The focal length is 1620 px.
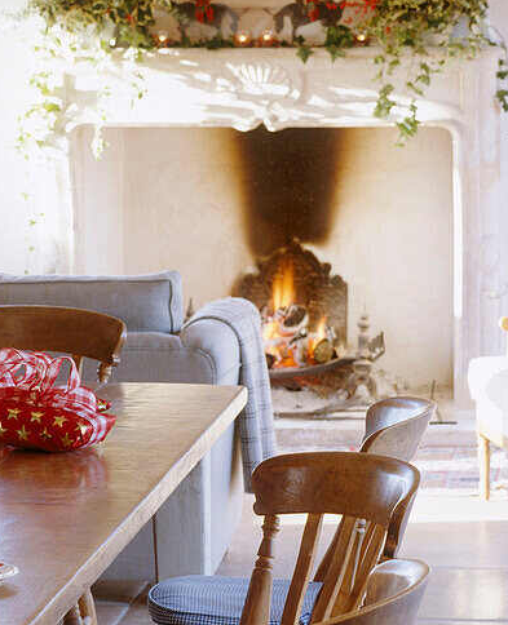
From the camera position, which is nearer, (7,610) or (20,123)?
(7,610)

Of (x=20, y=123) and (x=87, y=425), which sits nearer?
(x=87, y=425)

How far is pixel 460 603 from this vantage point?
14.7 ft

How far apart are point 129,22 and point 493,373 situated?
2.43m

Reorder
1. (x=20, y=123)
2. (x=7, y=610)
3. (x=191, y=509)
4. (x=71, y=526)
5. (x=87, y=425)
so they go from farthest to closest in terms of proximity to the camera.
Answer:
(x=20, y=123)
(x=191, y=509)
(x=87, y=425)
(x=71, y=526)
(x=7, y=610)

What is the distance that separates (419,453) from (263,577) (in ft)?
13.4

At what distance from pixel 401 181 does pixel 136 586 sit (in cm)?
334

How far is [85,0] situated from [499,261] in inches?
82.9

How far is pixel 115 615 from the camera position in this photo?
14.2 feet

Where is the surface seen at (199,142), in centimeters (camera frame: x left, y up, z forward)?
(25, 80, 758)

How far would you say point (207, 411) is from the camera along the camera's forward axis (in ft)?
10.3

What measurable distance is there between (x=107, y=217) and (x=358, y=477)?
17.6 feet

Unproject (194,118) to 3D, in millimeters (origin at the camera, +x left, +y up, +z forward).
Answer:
(258, 843, 7012)

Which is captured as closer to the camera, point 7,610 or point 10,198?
point 7,610

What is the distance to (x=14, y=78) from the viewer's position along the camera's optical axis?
719cm

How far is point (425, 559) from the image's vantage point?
4.81 m

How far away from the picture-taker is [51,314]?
361 centimetres

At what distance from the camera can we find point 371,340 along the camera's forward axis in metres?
7.51

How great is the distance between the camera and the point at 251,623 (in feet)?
8.29

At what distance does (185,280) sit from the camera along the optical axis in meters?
7.64

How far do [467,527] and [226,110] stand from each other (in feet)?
8.06

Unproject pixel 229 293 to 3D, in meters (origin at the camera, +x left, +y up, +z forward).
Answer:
(0.12, 0.09, 7.62)

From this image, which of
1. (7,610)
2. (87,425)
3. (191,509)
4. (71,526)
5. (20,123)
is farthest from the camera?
(20,123)
